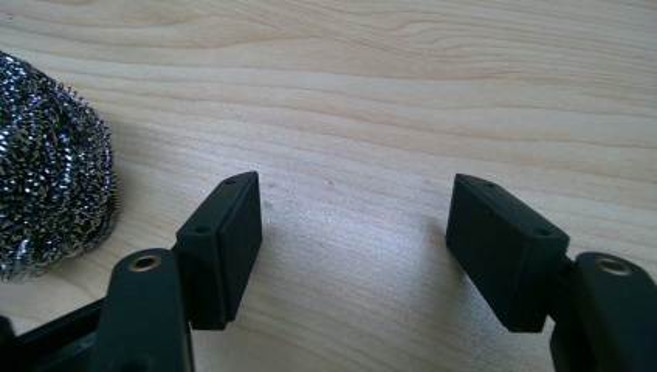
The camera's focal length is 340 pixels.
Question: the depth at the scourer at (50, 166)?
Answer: I'd say 0.083 metres.

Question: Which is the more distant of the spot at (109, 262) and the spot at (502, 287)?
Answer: Probably the spot at (109, 262).

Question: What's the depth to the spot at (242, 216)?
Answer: 0.078 metres or so.

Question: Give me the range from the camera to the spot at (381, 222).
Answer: The camera is 0.111 metres from the spot at (381, 222).

